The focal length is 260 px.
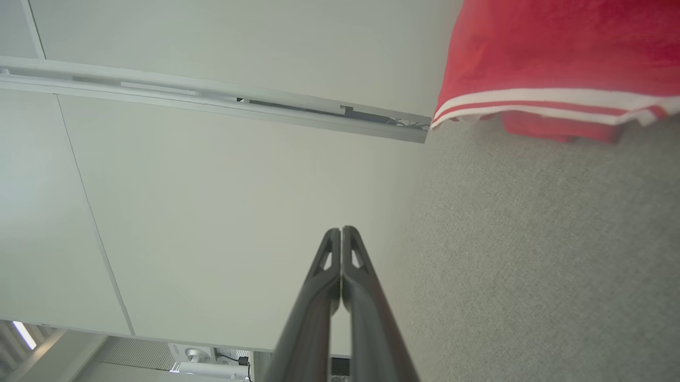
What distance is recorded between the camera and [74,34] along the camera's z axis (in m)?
0.46

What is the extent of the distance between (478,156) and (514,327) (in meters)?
0.14

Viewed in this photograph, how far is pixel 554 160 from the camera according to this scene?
16.1cm

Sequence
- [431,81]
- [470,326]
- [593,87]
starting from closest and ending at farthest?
[593,87], [470,326], [431,81]

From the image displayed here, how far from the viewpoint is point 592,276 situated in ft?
0.42

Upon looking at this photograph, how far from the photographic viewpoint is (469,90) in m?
0.18

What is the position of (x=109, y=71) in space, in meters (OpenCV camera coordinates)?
(-0.439, -0.229, 0.487)

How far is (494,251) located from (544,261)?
0.05 meters

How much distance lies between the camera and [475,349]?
210mm

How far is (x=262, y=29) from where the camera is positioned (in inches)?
18.20

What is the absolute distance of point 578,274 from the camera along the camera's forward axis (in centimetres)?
13.7

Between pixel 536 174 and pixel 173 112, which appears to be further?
pixel 173 112

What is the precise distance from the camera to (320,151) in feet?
1.84

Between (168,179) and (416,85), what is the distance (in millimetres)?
571

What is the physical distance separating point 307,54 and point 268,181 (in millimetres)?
276

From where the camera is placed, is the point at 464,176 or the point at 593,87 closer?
the point at 593,87

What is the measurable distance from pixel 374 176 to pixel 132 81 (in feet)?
1.70

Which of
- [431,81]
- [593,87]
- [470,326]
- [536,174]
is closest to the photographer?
[593,87]

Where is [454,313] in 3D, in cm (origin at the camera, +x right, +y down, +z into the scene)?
(11.1, 11.8, 24.8)

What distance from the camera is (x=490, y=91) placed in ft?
0.56

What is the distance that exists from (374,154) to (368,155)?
0.042ft

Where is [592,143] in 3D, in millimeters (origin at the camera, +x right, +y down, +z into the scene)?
(139, -26, 138)
